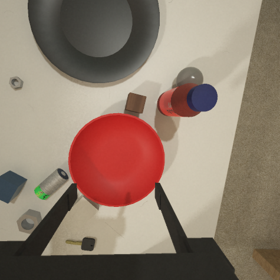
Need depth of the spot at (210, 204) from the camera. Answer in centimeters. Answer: 36.2 centimeters.
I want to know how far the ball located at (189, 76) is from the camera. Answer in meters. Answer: 0.277 meters.
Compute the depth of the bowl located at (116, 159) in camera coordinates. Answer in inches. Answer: 12.4 inches.
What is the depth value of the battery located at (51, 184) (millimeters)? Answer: 281 millimeters.
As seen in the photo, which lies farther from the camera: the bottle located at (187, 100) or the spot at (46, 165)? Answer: The spot at (46, 165).
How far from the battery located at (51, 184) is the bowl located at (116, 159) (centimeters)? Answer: 11.1 centimeters.
